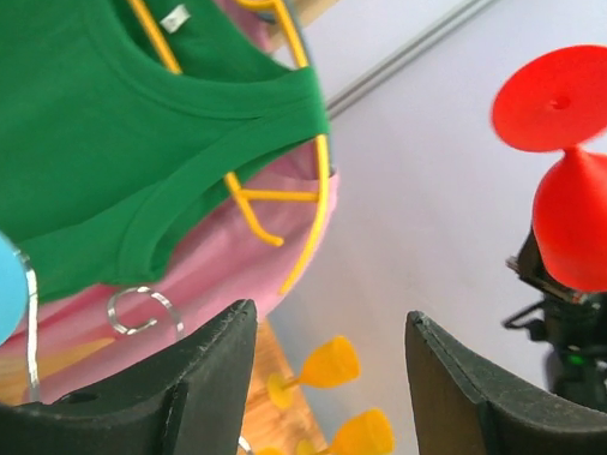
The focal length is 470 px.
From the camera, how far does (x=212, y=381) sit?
0.095 m

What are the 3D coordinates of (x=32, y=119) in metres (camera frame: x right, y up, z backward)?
(-0.205, 0.082, -0.370)

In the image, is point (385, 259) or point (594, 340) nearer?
point (594, 340)

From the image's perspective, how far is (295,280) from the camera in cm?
31.4

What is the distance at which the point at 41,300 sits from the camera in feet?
1.240

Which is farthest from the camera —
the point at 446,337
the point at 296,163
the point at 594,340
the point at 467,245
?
the point at 467,245

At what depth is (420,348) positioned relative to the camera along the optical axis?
0.374 ft

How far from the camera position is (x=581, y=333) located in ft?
1.499

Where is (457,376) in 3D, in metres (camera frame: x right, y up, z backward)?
(0.029, -0.028, -0.085)

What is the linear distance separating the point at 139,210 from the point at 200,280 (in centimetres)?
7.6

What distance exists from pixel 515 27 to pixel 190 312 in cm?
80.6

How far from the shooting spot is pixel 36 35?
0.375m

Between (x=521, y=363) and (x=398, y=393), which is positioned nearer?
(x=521, y=363)

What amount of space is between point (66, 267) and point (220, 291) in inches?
4.43

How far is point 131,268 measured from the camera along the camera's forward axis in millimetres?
359

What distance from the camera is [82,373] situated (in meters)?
0.398

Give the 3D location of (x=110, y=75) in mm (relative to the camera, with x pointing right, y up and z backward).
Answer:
(-138, 109, -348)

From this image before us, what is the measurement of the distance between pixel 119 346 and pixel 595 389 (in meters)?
0.458

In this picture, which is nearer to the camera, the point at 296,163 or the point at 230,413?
the point at 230,413

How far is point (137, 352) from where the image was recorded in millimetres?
373

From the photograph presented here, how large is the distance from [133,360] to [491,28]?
33.21 inches

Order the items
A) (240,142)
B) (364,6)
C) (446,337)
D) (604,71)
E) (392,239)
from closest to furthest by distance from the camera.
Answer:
1. (446,337)
2. (604,71)
3. (240,142)
4. (364,6)
5. (392,239)

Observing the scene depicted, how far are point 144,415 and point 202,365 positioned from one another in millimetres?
30
